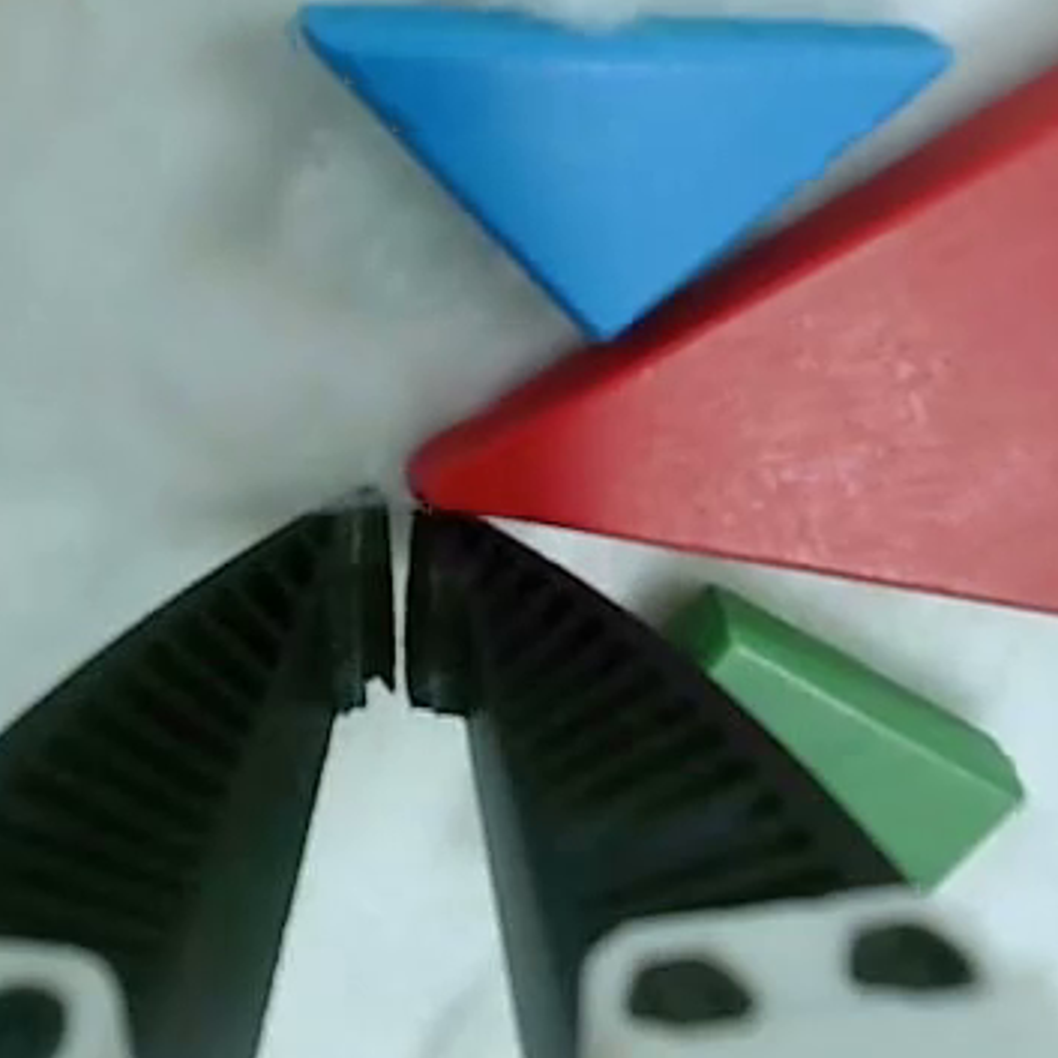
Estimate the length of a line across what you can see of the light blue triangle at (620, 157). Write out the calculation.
Actual size: about 2.4 cm
Endpoints: (614, 337), (625, 26)
Size in the image = sqrt((625 - 614)^2 + (337 - 26)^2) = 311 px
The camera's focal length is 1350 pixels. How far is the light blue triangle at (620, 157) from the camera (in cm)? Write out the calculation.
Depth = focal length * actual size / size in the image = 1350 * 2.4 / 311 = 10.4 cm
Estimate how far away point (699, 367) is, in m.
0.11
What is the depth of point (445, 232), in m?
0.11
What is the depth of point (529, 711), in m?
0.10
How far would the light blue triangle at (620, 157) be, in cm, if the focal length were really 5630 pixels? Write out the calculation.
Depth = focal length * actual size / size in the image = 5630 * 2.4 / 311 = 43.4 cm
